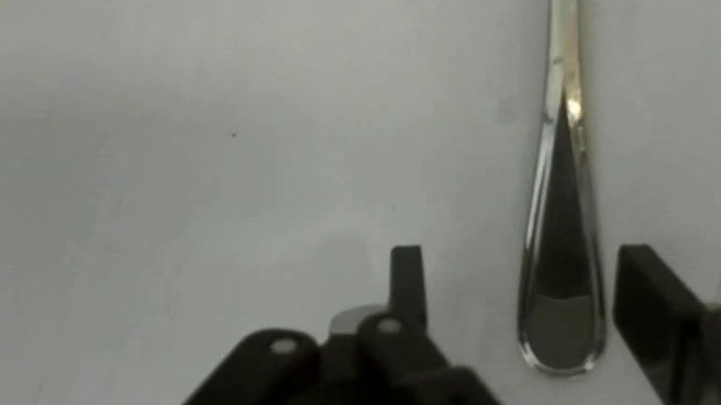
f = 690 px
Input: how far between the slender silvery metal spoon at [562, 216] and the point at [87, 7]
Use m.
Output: 0.159
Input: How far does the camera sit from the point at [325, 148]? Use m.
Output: 0.202
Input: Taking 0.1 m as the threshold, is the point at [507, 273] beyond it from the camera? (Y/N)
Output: Y
